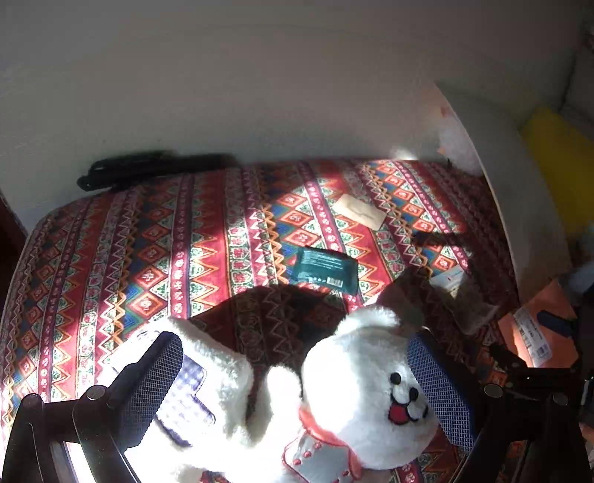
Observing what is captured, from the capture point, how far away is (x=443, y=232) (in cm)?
40.3

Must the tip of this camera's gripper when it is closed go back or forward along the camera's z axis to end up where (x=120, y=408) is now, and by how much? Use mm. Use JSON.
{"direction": "back", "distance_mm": 76}

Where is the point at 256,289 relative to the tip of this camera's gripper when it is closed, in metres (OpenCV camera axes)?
(-0.048, 0.015, 0.205)

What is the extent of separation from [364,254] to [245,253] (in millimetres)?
180

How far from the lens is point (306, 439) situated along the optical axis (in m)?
0.162

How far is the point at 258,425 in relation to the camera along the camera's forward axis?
17.0cm

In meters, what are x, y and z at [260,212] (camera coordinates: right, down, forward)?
(-0.055, -0.068, 0.428)

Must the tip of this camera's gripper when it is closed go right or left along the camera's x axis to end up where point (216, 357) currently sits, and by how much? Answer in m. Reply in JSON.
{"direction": "left", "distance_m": 0.062}

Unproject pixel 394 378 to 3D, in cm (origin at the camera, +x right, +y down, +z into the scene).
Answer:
(7.9, 9.7, 17.0)

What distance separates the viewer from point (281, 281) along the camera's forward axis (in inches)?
13.59

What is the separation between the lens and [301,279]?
347 millimetres

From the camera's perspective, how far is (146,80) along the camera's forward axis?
1.195ft

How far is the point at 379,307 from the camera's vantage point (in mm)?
230

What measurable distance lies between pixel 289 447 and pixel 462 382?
15.5cm

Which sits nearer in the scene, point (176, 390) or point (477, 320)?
point (176, 390)

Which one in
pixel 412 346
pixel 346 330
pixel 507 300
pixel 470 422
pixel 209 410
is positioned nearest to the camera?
pixel 470 422

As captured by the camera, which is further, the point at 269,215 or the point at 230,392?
the point at 269,215

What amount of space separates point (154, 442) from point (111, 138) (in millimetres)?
586

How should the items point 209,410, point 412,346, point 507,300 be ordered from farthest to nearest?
point 507,300
point 209,410
point 412,346

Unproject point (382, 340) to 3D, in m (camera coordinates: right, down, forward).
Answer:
(0.074, 0.073, 0.194)

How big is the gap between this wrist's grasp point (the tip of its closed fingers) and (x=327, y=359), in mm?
86

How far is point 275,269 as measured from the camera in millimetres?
356

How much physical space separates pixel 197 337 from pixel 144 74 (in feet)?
1.634

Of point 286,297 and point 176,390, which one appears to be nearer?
point 176,390

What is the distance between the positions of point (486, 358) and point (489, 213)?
332 mm

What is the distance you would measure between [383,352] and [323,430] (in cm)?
8.0

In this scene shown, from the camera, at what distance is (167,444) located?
139 millimetres
